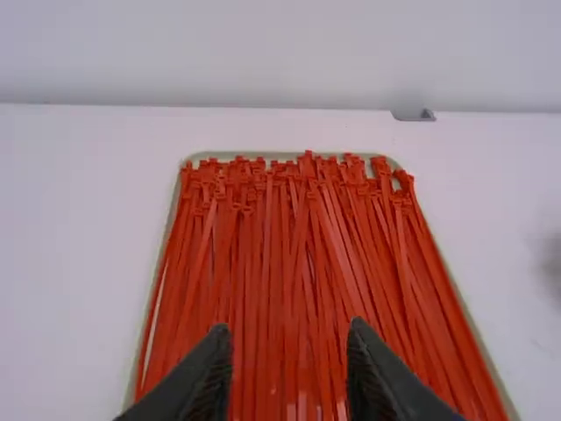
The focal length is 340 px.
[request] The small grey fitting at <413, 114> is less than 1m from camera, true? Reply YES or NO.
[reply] YES
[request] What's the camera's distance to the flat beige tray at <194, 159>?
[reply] Around 0.408m
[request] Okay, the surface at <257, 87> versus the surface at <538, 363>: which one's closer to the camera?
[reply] The surface at <538, 363>
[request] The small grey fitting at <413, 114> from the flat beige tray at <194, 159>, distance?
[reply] Around 0.373m
